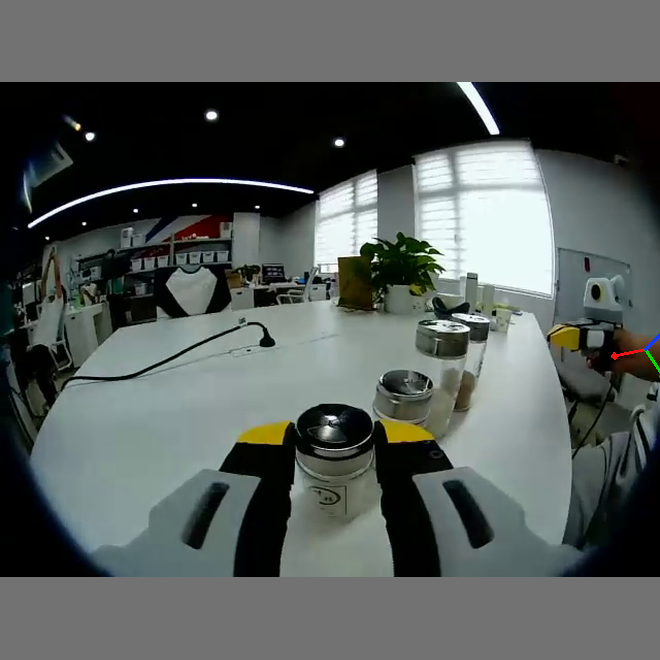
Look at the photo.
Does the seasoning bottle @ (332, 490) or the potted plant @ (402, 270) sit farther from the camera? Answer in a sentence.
Looking at the seasoning bottle @ (332, 490) and the potted plant @ (402, 270), the one further back is the potted plant.

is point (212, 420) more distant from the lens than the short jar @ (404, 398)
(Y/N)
Y.

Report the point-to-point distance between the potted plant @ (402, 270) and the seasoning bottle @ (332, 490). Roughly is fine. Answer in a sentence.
The 3D distance between the potted plant @ (402, 270) and the seasoning bottle @ (332, 490) comes to 35 in.

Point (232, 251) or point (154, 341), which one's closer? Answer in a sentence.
Between point (154, 341) and point (232, 251), the one more in the foreground is point (154, 341).

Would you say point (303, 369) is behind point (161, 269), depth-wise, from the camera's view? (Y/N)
N.

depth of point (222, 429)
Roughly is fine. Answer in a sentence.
From the viewpoint of this photo, point (222, 429) is 8 in away.

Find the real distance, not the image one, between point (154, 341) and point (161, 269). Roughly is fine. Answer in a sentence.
The actual distance between point (154, 341) and point (161, 269) is close to 25 in.

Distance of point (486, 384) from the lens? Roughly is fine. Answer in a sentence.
From the lens, point (486, 384) is about 12 in away.

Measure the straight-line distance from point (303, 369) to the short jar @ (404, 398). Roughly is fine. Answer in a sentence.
The segment joining point (303, 369) and the short jar @ (404, 398) has a length of 10 in.

